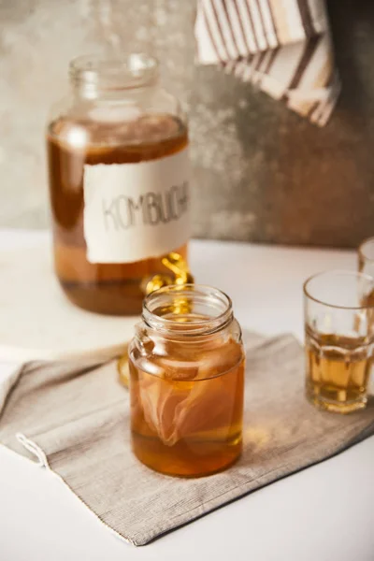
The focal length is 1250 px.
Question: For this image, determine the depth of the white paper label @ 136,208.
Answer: From the viewpoint of this photo, the white paper label @ 136,208 is 111.6 cm away.

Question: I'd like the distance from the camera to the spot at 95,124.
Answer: In this image, the depth of the spot at 95,124 is roughly 111.4 cm.

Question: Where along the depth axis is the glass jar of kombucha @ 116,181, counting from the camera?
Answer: The camera is separated from the glass jar of kombucha @ 116,181 by 110.2 cm.

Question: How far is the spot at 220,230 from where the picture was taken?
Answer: In camera coordinates, the spot at 220,230 has a depth of 133.7 cm.

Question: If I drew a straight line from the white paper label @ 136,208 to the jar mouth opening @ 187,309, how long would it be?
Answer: distance from the white paper label @ 136,208 to the jar mouth opening @ 187,309 is roughly 14.0 cm

